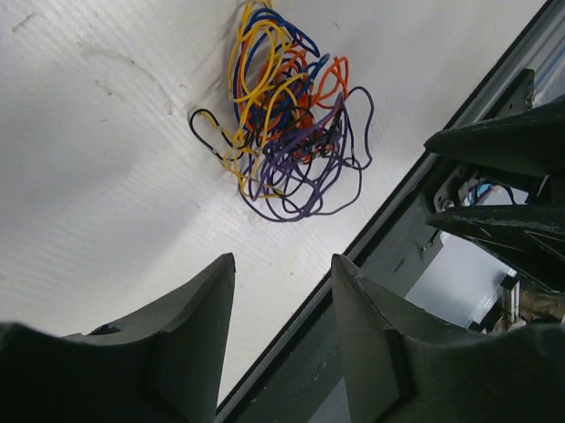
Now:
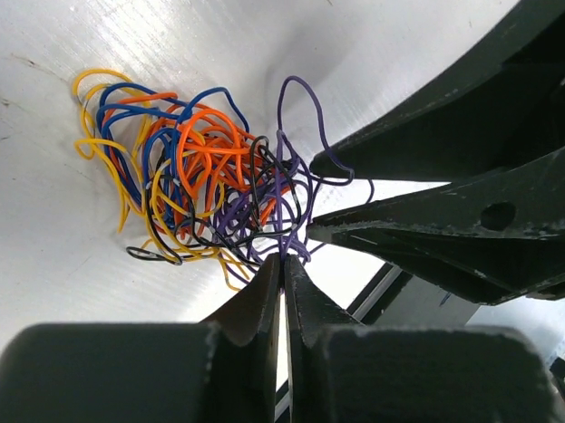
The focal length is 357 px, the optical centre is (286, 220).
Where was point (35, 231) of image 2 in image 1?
[114, 196]
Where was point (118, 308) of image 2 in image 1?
[163, 265]
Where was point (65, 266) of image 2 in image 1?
[131, 227]
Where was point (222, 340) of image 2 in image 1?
on the gripper
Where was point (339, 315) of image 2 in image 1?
on the gripper
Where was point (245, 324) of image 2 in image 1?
on the gripper
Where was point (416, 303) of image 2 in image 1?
[377, 270]
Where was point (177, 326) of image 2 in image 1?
on the gripper
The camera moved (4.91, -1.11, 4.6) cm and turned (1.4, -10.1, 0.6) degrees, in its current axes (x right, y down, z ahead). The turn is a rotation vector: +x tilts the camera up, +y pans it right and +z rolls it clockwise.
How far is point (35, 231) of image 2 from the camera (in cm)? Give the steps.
Match in image 1: (114, 196)
Lens distortion: small
With the camera's turn undone = (114, 196) rotated by (-1.4, 10.1, -0.6) degrees = (186, 207)
Disparity in x = 186 − 35 = 151 px
Pixels from centre = 186 − 286 = -100 px
Depth = (focal length × move right − pixels from centre × move ahead) ÷ disparity = (357 × 4.91 − (-100) × 4.6) ÷ 151 = (1752.87 − (-460)) ÷ 151 = 2212.87 ÷ 151 = 14.7 cm
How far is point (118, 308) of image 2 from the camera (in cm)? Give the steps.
Match in image 1: (163, 265)
Lens distortion: small
With the camera's turn undone = (163, 265) rotated by (-1.4, 10.1, -0.6) degrees = (230, 273)
Disparity in x = 230 − 118 = 112 px
Pixels from centre = 230 − 286 = -56 px
Depth = (focal length × move right − pixels from centre × move ahead) ÷ disparity = (357 × 4.91 − (-56) × 4.6) ÷ 112 = (1752.87 − (-257.6)) ÷ 112 = 2010.47 ÷ 112 = 18.0 cm
